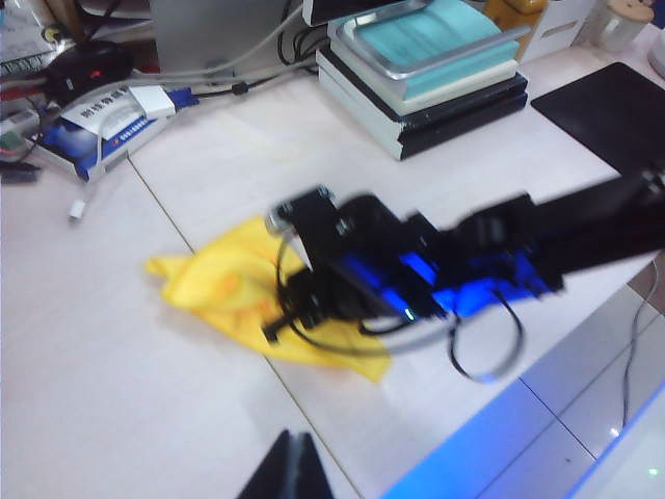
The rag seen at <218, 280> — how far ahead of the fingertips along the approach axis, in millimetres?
341 millimetres
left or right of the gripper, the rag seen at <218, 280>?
left
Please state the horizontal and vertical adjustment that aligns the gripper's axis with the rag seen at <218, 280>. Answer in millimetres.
left 119 millimetres / down 180 millimetres
